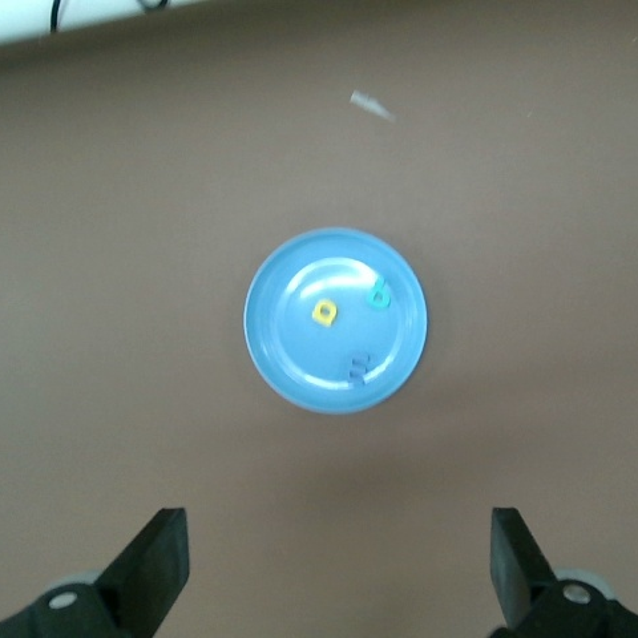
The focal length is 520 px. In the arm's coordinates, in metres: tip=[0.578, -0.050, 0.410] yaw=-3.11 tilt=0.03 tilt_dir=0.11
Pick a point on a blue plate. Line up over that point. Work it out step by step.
Blue plate: pixel (335, 319)
Going straight down, the gripper lands at: (374, 347)
Offset right in the picture ≈ -0.043 m
Offset up in the picture ≈ 0.031 m
Picture right, in the arm's axes = (cos(yaw), sin(yaw)) = (cos(-3.11), sin(-3.11)) = (-1.000, -0.032)
Picture up, in the arm's axes = (-sin(yaw), cos(yaw)) = (0.032, -1.000)
Move = offset right × picture right + offset up × picture up = -0.043 × (-1.000, -0.032) + 0.031 × (0.032, -1.000) = (0.044, -0.030) m
Target = tip + move = (0.578, -0.050) + (0.044, -0.030) = (0.622, -0.080) m
Length of the move = √(0.044² + (-0.030)²) = 0.053 m
Lined up before moving (within 0.02 m)? 0.053 ≥ 0.02, so no
